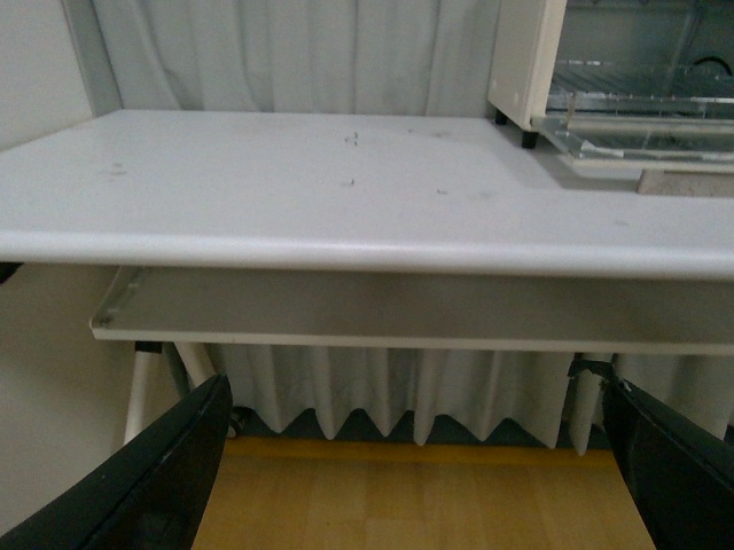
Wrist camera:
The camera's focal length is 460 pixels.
Prompt: How far does point [215, 204] lie from the point of view of this shot?
Response: 42.7cm

Prompt: does point [411, 207] sit further than 20cm away from the lens
True or false?
Response: true

Prompt: What's nearer the camera in this picture, point [131, 496] or point [537, 105]?
Response: point [131, 496]

Prompt: Find the distance between point [259, 94] and the camera.
Response: 71.1cm

Prompt: How far into the scene is point [474, 126], counting from the camera?
Response: 69.5cm

Prompt: Camera-to-point [606, 408] range?
Response: 9.9cm

Prompt: If you measured straight from point [474, 126] to point [215, 204] with a ruler, what would you get?
Response: 43.8cm

Prompt: Can you estimate how far point [131, 496] is from point [606, 408]?
Response: 9.2cm

